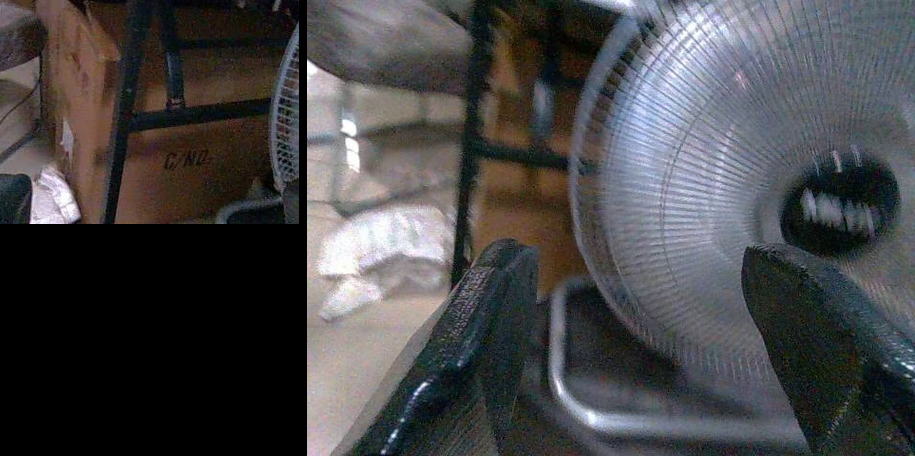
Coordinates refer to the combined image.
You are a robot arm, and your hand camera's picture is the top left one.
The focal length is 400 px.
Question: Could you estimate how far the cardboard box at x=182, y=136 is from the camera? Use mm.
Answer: 878

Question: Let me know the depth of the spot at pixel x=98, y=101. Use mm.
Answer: 763

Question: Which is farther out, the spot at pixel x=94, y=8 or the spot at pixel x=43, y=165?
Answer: spot at pixel x=43, y=165

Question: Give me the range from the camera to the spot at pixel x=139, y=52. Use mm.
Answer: 559

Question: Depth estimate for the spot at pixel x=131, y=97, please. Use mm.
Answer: 599

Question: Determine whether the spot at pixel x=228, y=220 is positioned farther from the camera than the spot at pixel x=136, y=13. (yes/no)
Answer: yes

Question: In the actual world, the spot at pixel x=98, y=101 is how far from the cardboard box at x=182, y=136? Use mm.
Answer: 217

